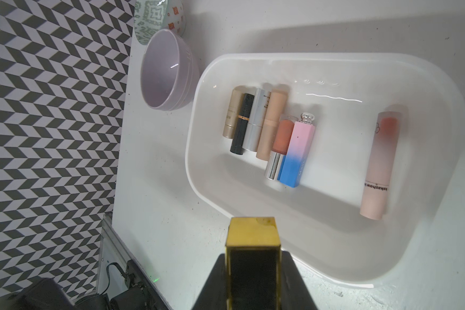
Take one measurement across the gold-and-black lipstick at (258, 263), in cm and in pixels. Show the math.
Real span ≈ 2.3 cm
Opposite edges: (225, 263), (281, 263)
Apparent span = 281 - 225 = 56 px
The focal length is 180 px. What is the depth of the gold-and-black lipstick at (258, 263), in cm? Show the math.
Distance from the camera = focal length · real span / apparent span = 180 · 2.3 / 56 = 7.4 cm
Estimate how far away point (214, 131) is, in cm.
26.7
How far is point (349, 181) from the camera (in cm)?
19.0
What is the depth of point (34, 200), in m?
0.457
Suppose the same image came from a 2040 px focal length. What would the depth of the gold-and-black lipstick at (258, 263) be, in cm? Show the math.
Distance from the camera = focal length · real span / apparent span = 2040 · 2.3 / 56 = 83.8 cm
